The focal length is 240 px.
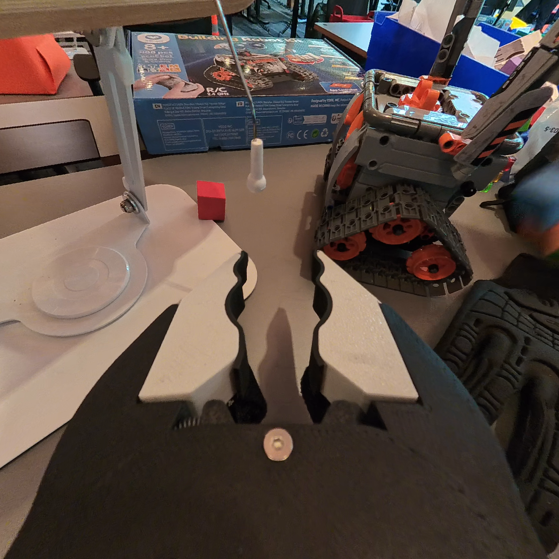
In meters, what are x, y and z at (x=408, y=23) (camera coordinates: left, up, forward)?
(-0.184, 0.366, 0.340)

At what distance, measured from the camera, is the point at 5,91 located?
3.380 feet

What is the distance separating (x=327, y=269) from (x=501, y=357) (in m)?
0.145

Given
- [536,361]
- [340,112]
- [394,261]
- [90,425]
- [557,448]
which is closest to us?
[90,425]

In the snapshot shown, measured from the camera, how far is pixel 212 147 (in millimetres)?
298

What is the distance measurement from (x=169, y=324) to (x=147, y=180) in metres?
0.240

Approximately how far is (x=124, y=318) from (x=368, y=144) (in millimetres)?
204

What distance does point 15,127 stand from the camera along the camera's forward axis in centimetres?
28.7

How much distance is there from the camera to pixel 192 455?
48mm

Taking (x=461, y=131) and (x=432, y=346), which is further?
(x=432, y=346)

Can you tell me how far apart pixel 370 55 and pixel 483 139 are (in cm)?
42.1

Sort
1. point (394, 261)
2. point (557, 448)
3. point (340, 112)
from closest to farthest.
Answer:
point (557, 448), point (394, 261), point (340, 112)

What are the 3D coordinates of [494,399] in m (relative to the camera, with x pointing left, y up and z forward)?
(-0.129, -0.072, 0.144)

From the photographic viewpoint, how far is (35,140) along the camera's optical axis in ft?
0.905

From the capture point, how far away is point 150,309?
178 millimetres

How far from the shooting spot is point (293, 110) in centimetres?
29.2

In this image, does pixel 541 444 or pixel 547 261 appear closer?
pixel 541 444

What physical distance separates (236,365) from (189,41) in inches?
18.58

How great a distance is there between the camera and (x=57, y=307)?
16.4 cm

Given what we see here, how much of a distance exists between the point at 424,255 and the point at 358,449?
0.187 meters

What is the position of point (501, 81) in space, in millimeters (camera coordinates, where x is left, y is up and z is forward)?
(-241, 214, 258)

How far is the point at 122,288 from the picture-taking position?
0.582ft
